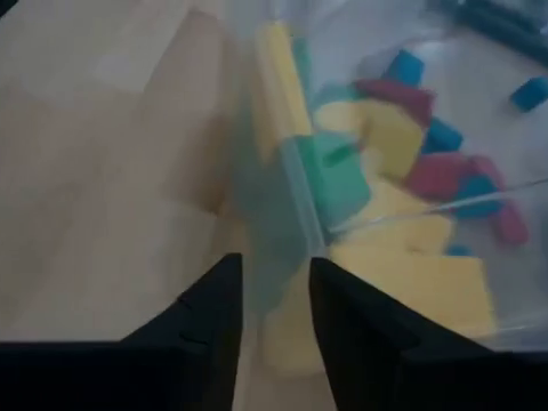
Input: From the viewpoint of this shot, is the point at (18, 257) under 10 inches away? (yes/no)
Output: Yes
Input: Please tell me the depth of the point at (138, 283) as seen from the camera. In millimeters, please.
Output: 214 millimeters from the camera.
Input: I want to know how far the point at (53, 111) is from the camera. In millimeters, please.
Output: It's 243 millimeters away.
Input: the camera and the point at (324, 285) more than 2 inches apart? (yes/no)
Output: Yes
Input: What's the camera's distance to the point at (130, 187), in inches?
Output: Estimated at 9.4 inches.
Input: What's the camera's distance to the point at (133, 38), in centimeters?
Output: Maybe 30.3 centimeters.
